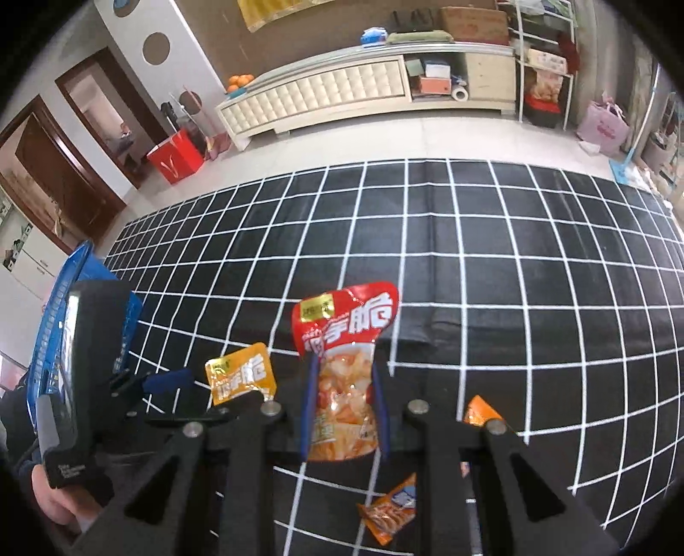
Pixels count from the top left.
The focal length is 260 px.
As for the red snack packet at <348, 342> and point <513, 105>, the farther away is point <513, 105>.
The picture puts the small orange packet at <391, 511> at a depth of 11 centimeters.
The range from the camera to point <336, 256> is 25 centimeters.
